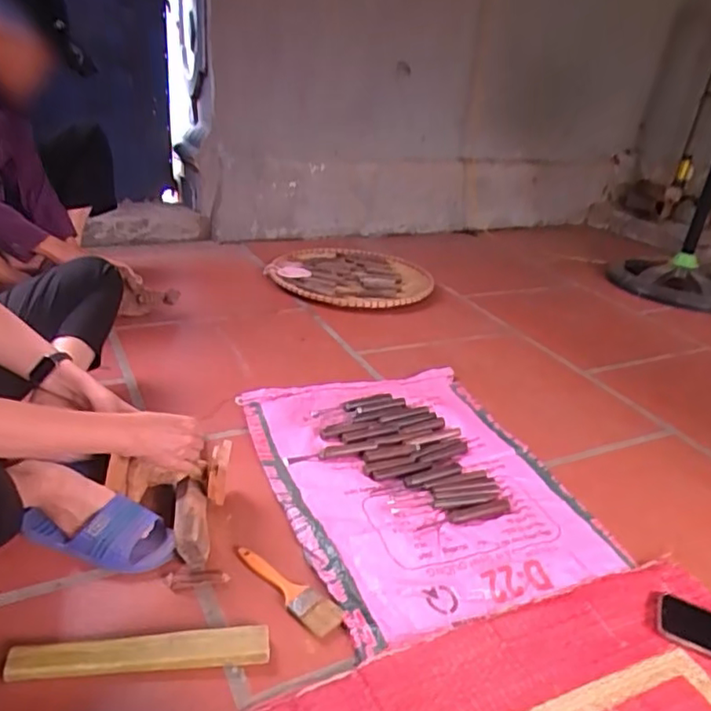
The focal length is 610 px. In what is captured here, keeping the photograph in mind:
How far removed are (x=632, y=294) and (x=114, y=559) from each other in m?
1.728

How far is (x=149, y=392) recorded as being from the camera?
120.6 centimetres

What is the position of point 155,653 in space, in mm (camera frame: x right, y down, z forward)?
(-224, 334, 684)

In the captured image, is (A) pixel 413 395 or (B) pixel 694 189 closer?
(A) pixel 413 395

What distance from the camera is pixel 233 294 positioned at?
5.149 ft

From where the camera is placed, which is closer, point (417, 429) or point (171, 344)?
point (417, 429)

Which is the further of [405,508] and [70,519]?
[405,508]

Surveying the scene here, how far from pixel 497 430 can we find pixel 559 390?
30.4 centimetres

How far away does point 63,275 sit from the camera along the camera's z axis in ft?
3.520

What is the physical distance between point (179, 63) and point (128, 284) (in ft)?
2.156

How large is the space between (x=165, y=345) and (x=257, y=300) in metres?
0.310

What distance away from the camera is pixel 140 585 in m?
0.793

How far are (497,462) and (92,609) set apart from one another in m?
0.693

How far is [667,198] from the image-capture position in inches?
95.62

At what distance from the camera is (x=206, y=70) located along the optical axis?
1.618 m

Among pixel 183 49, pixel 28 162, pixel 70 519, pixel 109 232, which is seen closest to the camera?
pixel 70 519

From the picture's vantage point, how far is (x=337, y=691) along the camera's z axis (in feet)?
2.258

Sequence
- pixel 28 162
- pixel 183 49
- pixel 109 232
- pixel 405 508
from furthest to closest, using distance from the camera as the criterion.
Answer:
pixel 109 232, pixel 183 49, pixel 28 162, pixel 405 508

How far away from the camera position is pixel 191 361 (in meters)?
1.301

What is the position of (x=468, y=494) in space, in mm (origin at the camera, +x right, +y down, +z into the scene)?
(186, 230, 1006)

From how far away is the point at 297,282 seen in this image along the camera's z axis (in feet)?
5.638

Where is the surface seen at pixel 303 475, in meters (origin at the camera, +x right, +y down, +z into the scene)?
(-0.087, 0.199, 1.012)

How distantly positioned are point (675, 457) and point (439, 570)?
595 millimetres
